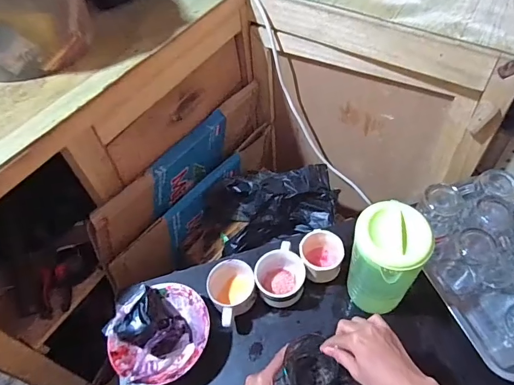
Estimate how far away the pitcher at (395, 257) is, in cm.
62.6
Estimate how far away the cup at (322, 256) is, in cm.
71.0
